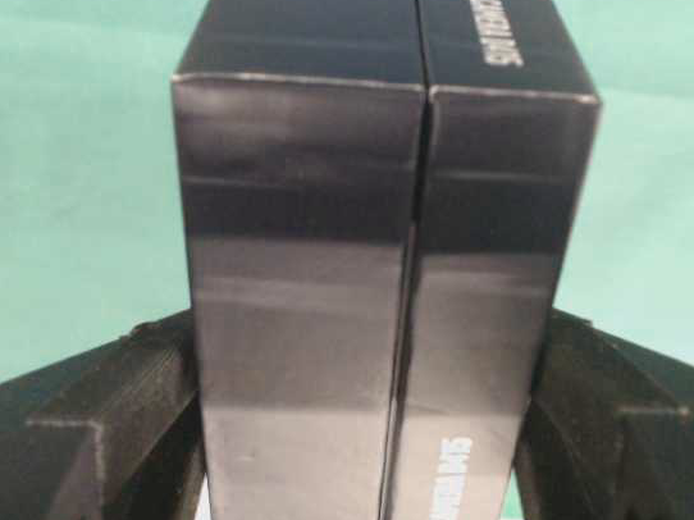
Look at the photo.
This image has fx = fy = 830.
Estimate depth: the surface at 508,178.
0.102 metres
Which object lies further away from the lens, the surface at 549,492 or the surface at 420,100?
the surface at 549,492
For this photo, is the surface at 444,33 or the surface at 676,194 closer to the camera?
the surface at 444,33
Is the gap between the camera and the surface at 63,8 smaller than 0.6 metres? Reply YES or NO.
YES
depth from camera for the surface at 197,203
0.104 metres
